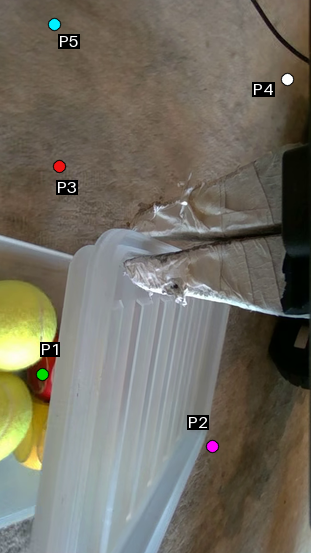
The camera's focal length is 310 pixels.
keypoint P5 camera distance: 274 millimetres.
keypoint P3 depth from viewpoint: 285 millimetres.
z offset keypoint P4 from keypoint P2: 106 millimetres.
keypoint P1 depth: 243 millimetres.
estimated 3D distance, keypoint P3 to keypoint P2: 466 millimetres.
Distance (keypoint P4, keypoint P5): 501 millimetres.
